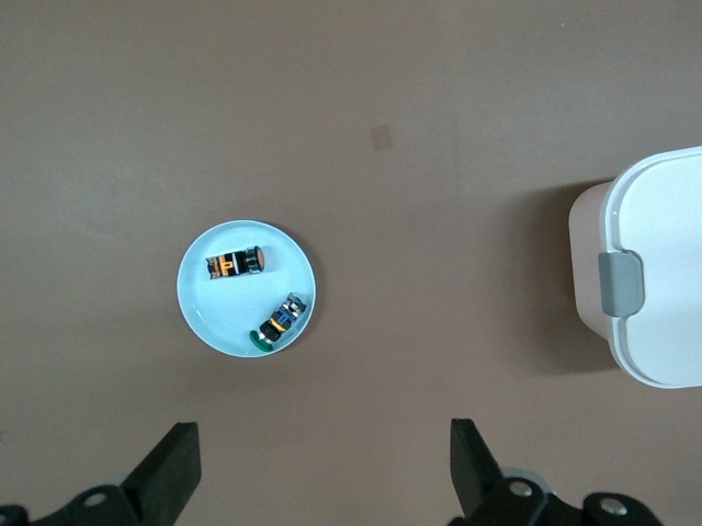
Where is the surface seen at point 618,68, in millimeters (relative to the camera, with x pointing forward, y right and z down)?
(534, 334, -253)

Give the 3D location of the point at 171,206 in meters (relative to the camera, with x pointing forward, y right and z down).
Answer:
(0.573, -0.248, -0.083)

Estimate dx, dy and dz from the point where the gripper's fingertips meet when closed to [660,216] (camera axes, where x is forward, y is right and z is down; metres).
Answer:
(0.238, 0.303, -0.111)

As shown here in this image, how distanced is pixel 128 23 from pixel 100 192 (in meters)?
0.223

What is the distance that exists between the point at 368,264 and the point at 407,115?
0.201 metres

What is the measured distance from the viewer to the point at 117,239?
1.907 ft

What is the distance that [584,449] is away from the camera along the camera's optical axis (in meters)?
0.593

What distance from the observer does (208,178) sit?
1.861 feet

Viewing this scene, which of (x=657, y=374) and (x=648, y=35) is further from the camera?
(x=648, y=35)

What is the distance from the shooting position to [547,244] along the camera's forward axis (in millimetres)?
562

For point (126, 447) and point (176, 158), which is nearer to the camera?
point (176, 158)

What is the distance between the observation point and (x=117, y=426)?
613 mm

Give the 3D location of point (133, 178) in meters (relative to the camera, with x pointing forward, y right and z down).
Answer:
(0.571, -0.299, -0.121)

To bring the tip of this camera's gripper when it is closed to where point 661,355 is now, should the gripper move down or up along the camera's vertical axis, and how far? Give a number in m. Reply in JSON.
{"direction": "down", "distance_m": 0.025}

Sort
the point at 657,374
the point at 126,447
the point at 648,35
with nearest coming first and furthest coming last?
the point at 657,374
the point at 648,35
the point at 126,447

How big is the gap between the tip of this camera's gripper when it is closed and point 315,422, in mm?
468

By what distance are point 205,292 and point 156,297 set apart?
7.1 cm

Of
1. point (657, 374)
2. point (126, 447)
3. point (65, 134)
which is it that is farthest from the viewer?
point (126, 447)

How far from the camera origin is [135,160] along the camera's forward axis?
56.8cm

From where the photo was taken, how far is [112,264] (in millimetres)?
586

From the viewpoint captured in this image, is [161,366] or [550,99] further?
[161,366]

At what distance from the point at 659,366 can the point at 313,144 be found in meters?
0.464

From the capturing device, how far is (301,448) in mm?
608

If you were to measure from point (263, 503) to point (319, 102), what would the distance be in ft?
1.879

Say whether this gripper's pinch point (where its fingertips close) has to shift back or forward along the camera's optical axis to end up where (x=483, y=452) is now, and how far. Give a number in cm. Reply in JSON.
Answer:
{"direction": "back", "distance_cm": 4.0}

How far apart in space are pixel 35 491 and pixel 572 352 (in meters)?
0.804

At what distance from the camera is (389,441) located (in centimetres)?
60.2
